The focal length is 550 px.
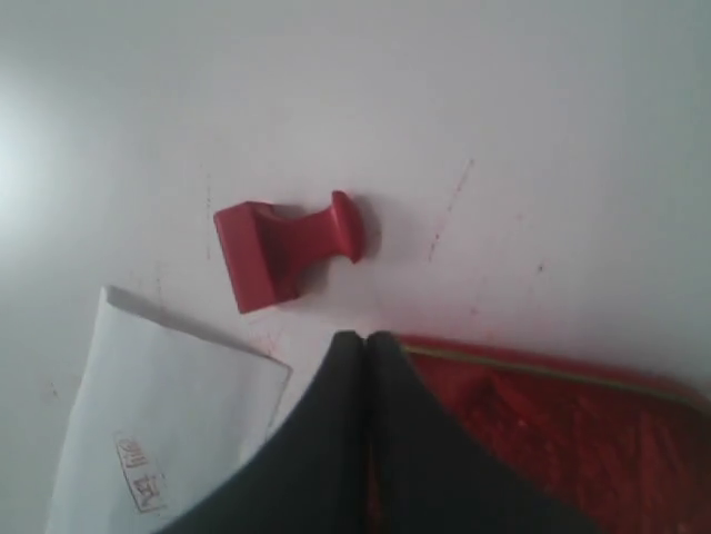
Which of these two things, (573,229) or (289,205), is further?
(289,205)

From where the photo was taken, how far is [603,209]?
6.92 inches

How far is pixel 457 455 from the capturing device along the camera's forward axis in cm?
7.2

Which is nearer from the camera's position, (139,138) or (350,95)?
(350,95)

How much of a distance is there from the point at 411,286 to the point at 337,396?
0.115 meters

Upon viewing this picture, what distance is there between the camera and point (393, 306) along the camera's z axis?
7.95 inches

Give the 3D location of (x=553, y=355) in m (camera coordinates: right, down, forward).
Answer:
(0.065, 0.037, 0.180)

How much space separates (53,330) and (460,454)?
258 millimetres

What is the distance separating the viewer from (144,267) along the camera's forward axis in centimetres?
24.8

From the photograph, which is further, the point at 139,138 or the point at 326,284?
the point at 139,138

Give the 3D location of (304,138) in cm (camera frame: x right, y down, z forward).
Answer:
(-1.9, -4.2, 21.7)

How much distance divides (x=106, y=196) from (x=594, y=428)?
0.730ft

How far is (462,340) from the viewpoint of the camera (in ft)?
0.625

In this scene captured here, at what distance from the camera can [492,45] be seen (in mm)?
189

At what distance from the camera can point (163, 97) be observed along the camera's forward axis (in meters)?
0.244

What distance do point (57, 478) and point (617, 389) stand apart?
0.262m

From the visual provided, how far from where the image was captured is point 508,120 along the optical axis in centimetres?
18.7

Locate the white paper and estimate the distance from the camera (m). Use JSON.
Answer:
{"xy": [168, 423], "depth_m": 0.243}
